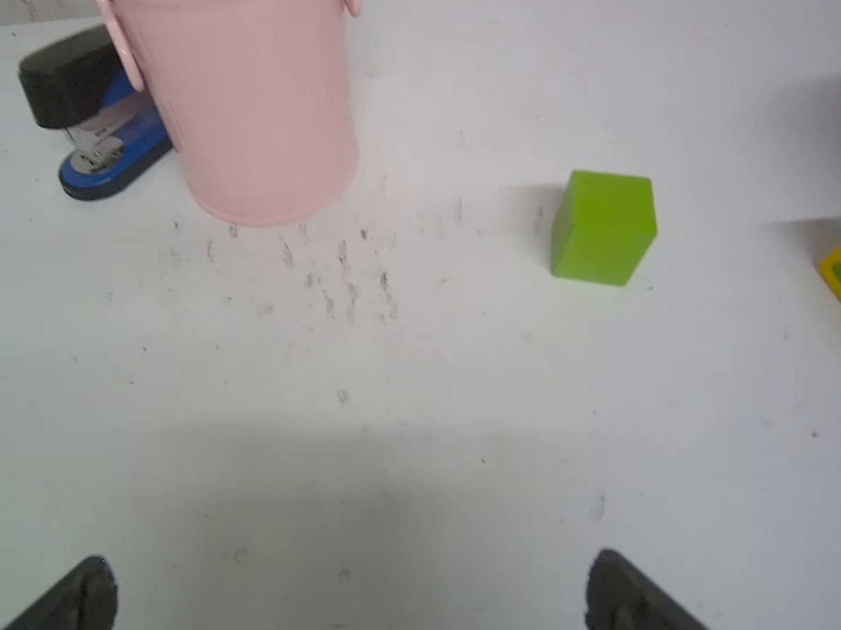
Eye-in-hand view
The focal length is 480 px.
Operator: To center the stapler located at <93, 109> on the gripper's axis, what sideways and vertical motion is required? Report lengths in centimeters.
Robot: The in-plane displacement from the gripper axis to the stapler located at <93, 109> amounts to 12.5 cm to the left and 6.4 cm up.
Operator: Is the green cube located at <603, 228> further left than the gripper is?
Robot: no
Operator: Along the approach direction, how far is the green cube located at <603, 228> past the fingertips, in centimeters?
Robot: The along-axis distance from the fingertips to the green cube located at <603, 228> works out to 10.9 cm.
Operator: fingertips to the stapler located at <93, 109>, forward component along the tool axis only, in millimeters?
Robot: The remaining forward travel before the fingers are even with the stapler located at <93, 109> is 183 mm.
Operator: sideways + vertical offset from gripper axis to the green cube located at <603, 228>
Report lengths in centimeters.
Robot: The sideways and vertical offset from the gripper's axis to the green cube located at <603, 228> is 9.3 cm to the right and 3.2 cm up.
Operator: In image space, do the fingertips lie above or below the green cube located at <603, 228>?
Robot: The fingertips appear below the green cube located at <603, 228> in the image.
